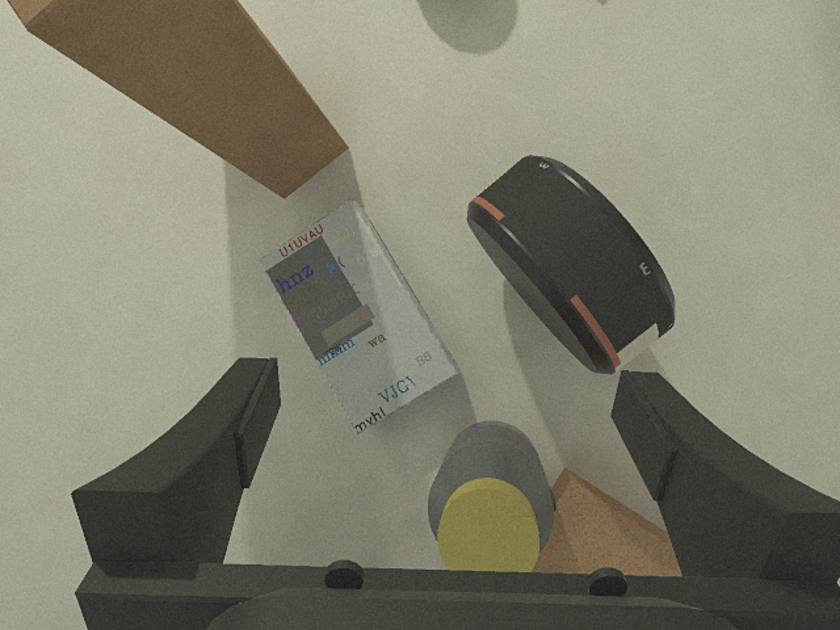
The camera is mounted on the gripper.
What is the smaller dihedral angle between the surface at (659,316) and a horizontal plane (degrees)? 53°
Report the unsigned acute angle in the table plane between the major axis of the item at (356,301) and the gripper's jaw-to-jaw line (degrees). 57°
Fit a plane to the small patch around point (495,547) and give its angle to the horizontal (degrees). 0°
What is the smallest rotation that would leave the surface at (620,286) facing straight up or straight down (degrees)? 23°
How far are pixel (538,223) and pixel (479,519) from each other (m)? 0.093 metres
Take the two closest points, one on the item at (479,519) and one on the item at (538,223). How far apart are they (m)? 0.039 metres
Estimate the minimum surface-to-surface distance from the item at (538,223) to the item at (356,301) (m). 0.037 metres
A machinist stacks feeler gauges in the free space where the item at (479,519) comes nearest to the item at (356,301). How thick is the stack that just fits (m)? 0.023 metres
